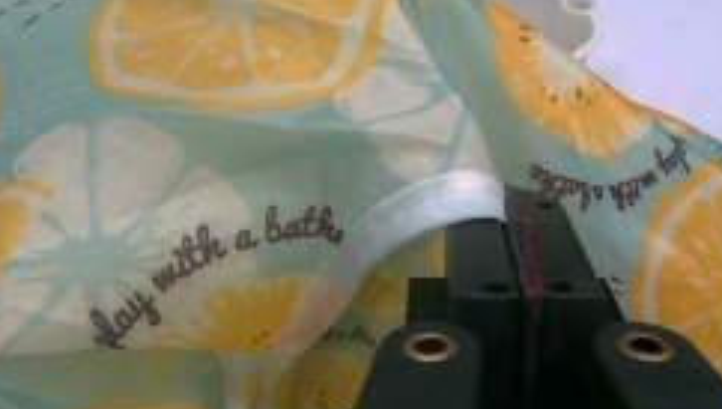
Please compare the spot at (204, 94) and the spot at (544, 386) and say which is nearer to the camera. The spot at (544, 386)
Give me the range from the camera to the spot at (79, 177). 10.5 centimetres
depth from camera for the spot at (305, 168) 10.4 centimetres
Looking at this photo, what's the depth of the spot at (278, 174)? 10.4 centimetres
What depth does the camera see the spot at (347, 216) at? 10.5 centimetres
